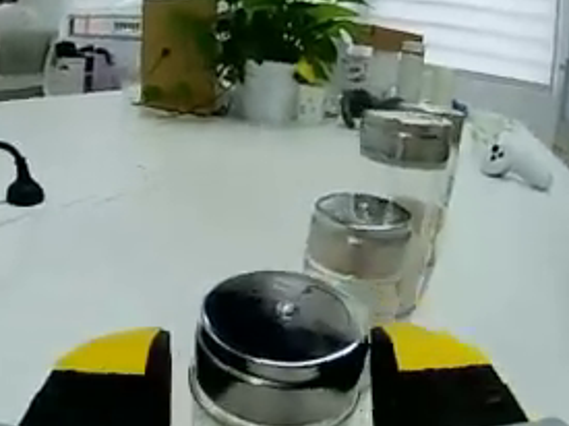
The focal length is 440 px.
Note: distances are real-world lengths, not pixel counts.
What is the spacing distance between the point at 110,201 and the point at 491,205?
17.25 inches

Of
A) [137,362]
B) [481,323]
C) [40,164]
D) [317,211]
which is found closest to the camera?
[137,362]

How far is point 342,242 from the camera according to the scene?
17.1 centimetres

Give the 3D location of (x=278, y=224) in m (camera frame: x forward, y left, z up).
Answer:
(0.392, 0.006, -0.010)

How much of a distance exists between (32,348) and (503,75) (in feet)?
8.033

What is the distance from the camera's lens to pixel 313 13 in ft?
2.633

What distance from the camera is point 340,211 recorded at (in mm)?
180

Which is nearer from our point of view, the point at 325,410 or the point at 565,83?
the point at 325,410

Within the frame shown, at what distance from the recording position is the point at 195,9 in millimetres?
813

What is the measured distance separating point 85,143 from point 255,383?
22.45 inches

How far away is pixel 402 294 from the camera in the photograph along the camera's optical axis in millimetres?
256

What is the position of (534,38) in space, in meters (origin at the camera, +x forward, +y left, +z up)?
(1.938, -1.376, 0.888)

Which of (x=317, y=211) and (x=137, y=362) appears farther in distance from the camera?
(x=317, y=211)

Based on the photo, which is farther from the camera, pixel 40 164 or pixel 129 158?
pixel 129 158

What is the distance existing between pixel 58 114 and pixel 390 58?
1.424m

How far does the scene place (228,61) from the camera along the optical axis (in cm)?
85.2

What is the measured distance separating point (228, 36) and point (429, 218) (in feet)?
2.403

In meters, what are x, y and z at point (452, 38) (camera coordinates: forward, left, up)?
(2.139, -0.941, 0.936)

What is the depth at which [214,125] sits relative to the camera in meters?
0.813

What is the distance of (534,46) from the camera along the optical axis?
1.954m

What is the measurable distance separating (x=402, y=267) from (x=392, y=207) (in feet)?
0.089

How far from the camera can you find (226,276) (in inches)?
11.63

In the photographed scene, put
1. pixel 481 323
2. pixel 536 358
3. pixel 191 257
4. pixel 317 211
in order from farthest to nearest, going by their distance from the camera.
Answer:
1. pixel 191 257
2. pixel 481 323
3. pixel 536 358
4. pixel 317 211
